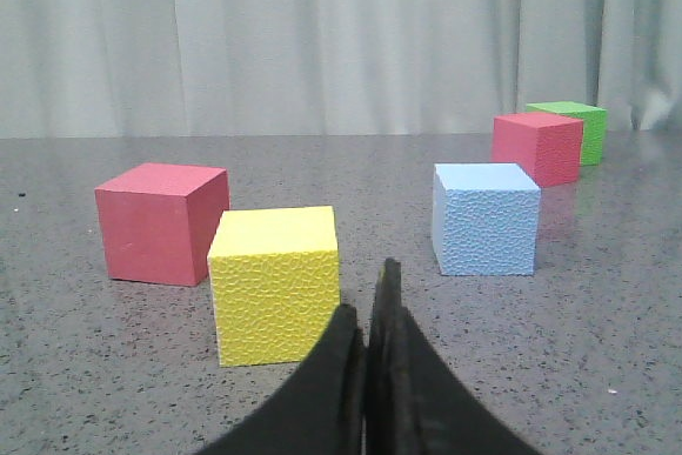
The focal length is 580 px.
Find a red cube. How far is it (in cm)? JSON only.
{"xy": [160, 220], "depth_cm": 35.0}
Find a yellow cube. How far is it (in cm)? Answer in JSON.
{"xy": [276, 283], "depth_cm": 27.1}
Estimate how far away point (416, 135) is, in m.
0.767
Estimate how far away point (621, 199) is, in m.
0.518
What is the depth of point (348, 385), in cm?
8.9
